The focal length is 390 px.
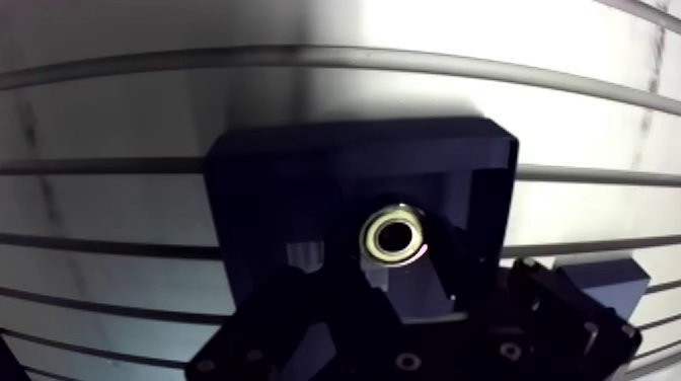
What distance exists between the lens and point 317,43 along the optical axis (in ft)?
0.498

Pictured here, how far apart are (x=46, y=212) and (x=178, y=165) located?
0.312 feet

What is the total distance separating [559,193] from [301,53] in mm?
156

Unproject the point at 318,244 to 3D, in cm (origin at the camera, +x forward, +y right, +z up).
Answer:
(18.9, -0.3, -2.4)

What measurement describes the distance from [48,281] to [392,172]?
22.8 cm

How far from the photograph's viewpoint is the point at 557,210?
0.635 ft

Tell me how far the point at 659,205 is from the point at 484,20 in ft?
0.618

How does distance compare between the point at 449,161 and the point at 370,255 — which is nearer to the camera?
the point at 449,161

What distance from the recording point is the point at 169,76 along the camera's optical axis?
6.12 inches

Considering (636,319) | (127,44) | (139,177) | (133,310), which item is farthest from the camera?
(636,319)

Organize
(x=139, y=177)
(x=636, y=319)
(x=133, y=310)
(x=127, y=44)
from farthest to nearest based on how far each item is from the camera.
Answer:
(x=636, y=319)
(x=133, y=310)
(x=139, y=177)
(x=127, y=44)

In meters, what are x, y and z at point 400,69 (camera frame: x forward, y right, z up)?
(0.162, 0.033, 0.055)

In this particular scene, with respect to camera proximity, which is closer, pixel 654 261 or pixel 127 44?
pixel 127 44

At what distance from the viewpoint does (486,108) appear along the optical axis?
0.167 metres

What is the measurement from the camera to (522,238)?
0.201 metres

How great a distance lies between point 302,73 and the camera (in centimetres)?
15.8

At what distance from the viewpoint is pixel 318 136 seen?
15.4 centimetres

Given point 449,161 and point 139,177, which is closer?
point 449,161

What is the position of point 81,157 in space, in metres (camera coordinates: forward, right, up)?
(0.169, -0.124, 0.019)

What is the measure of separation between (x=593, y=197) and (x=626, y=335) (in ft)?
0.436

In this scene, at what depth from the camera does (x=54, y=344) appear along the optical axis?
0.778 ft

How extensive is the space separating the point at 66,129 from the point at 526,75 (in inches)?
9.02

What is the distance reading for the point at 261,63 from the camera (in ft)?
0.522
